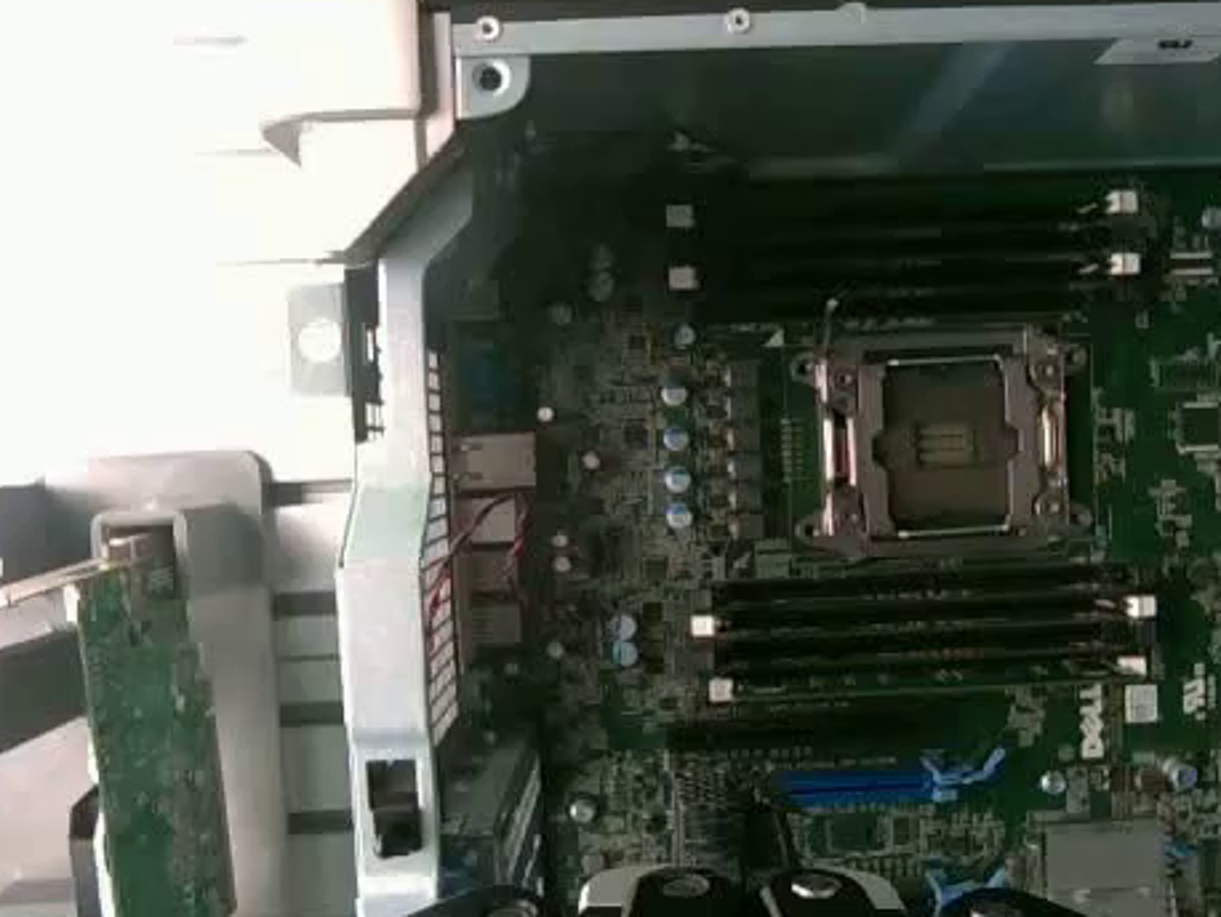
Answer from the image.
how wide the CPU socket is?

8.3 centimetres

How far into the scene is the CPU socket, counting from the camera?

36.0 centimetres

